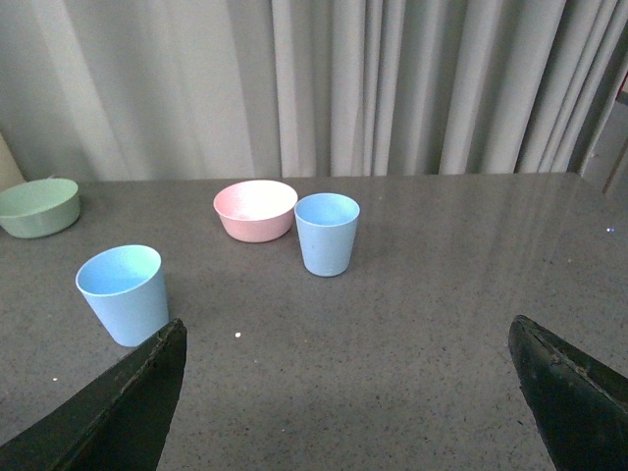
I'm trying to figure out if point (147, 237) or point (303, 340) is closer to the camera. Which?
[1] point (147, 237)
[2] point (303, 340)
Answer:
[2] point (303, 340)
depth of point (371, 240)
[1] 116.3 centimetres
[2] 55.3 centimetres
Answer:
[2] 55.3 centimetres
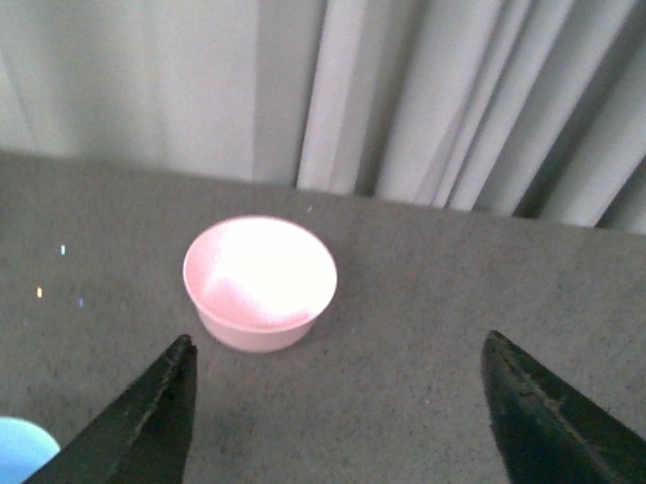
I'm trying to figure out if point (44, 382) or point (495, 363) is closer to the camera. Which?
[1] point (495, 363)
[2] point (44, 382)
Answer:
[1] point (495, 363)
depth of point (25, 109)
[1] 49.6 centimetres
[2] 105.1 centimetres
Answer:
[1] 49.6 centimetres
